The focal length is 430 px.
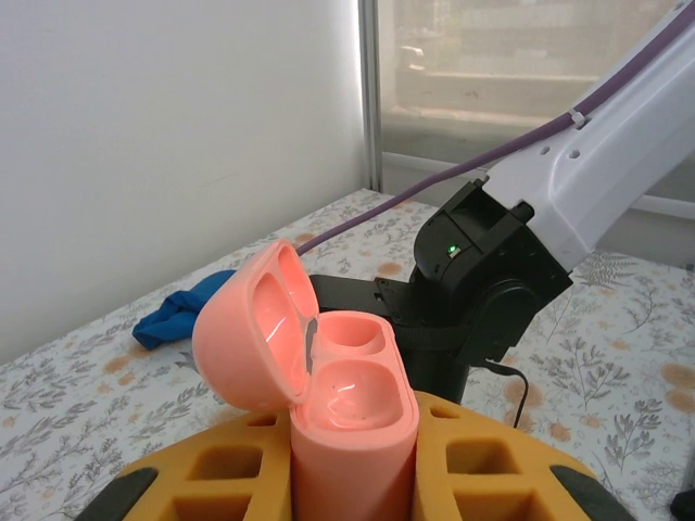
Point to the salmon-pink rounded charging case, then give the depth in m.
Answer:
(348, 380), 0.081 m

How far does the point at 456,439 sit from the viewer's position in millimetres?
73

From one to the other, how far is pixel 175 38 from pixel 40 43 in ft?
0.602

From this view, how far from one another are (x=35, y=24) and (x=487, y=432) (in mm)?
690

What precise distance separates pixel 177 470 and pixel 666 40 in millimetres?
280

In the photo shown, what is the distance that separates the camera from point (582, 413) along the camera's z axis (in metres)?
0.441

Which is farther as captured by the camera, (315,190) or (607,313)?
(315,190)

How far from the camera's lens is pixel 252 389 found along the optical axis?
65 mm

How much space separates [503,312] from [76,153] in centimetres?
62.3

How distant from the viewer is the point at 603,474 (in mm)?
384

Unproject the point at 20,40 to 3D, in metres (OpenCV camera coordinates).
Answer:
(-0.397, -0.271, 0.522)

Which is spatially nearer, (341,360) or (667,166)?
(341,360)

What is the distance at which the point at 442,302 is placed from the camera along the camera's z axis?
0.812 ft

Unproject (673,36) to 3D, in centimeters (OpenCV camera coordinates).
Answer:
(16.6, -11.3, 21.3)

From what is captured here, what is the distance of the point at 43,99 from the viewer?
0.556 m

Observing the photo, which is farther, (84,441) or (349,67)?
(349,67)

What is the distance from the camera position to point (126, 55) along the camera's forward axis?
24.05 inches

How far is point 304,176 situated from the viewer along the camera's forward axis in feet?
3.073
